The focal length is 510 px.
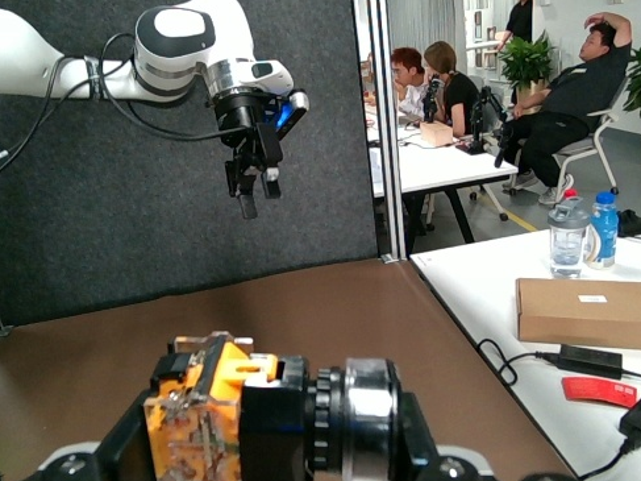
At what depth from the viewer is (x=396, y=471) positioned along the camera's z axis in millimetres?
137

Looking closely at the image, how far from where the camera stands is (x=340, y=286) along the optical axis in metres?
1.399

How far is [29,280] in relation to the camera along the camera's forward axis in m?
1.444

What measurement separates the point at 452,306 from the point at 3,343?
1171 millimetres

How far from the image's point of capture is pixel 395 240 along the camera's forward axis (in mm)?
1491

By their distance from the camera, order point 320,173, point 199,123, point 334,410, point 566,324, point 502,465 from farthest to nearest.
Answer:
point 320,173
point 199,123
point 566,324
point 502,465
point 334,410

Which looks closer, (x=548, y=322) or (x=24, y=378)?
(x=548, y=322)

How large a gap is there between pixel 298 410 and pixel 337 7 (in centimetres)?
135.3

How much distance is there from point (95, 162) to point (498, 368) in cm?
112.0

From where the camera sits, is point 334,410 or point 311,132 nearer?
point 334,410

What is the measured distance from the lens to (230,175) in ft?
2.444

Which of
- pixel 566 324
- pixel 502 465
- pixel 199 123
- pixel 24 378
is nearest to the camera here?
pixel 502 465

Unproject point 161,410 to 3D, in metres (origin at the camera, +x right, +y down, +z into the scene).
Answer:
(-0.040, 0.043, 0.129)

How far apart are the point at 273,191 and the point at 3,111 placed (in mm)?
963

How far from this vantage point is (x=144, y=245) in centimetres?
145.3

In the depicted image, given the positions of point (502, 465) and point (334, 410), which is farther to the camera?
point (502, 465)

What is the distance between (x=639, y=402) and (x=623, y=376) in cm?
9.0

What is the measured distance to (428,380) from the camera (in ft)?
3.302

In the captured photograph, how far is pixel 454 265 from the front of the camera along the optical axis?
142.7cm

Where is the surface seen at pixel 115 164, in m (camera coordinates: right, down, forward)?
(-0.557, -0.207, 1.369)

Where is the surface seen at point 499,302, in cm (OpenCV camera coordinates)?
(43.0, 14.8, 122.9)

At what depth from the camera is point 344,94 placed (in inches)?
54.62

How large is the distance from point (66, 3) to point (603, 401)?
1.465 metres
